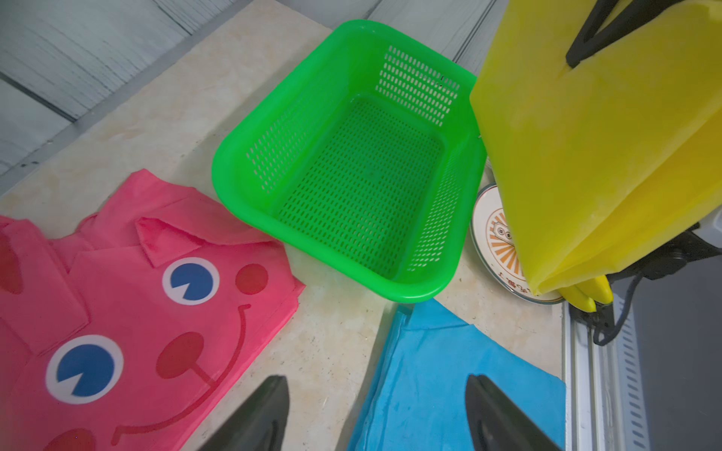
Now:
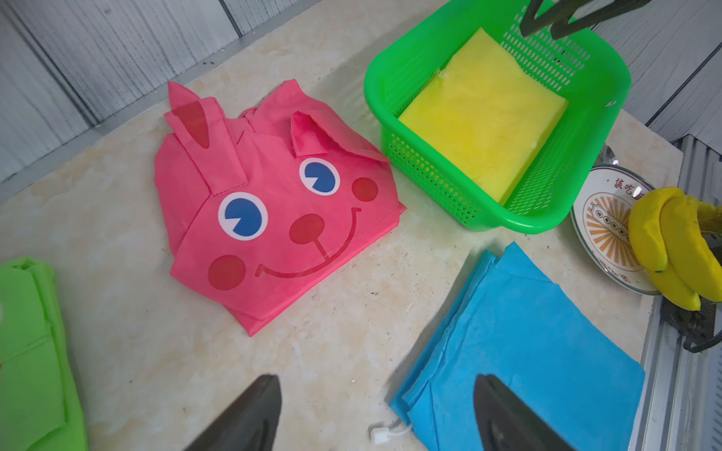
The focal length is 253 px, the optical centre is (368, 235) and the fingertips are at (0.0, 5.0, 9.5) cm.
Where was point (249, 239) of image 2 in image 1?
[98, 398]
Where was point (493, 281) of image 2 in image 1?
[407, 344]
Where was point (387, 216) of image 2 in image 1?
[283, 302]
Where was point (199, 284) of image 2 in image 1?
out of view
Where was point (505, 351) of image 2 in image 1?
[432, 420]
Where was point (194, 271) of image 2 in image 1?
out of view
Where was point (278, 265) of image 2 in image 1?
[145, 417]
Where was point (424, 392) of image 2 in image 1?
out of view
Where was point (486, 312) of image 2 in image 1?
[404, 383]
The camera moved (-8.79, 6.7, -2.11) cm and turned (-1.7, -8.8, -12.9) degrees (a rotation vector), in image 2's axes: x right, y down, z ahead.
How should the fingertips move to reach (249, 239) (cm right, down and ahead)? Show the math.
Same point in image 1: (98, 398)
Lens distortion: small
Without the rotation = (98, 398) rotated by (1.7, 8.8, 12.9) degrees = (150, 316)
Disparity in x = 150 - 249 = -99 px
Pixels from centre = 150 - 368 = -218 px
Depth = (focal length · move right - pixels from centre · move ahead) / disparity = (253 · (-8.79) - (-218) · (-2.11)) / (-99) = (-2223.87 - 459.98) / (-99) = -2683.85 / (-99) = 27.1 cm
Right of the camera = (x - centre x) · depth / focal length = (249 - 368) · 27.1 / 253 = -12.7 cm
Down from the camera = (y - centre y) · depth / focal length = (239 - 235) · 27.1 / 253 = 0.4 cm
Offset = (right, down, depth) - fingertips = (-12.7, 0.4, 27.1) - (0.0, 5.0, 9.5) = (-12.7, -4.6, 17.6) cm
Between the fingers? no
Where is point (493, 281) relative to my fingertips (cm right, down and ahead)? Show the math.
Same point in image 1: (407, 344)
Lens distortion: small
Without the rotation = (407, 344) rotated by (1.7, 8.8, 12.9) degrees = (422, 349)
Disparity in x = 422 - 493 = -71 px
Pixels from centre = 422 - 368 = 54 px
Depth = (focal length · move right - pixels from centre · move ahead) / disparity = (253 · (-8.79) - 54 · (-2.11)) / (-71) = (-2223.87 - (-113.94)) / (-71) = -2109.93 / (-71) = 29.7 cm
Right of the camera ≈ 14.7 cm
Down from the camera ≈ 4.9 cm
Offset = (right, down, depth) - fingertips = (14.7, 4.9, 29.7) - (0.0, 5.0, 9.5) = (14.7, -0.1, 20.2) cm
Between the fingers? no
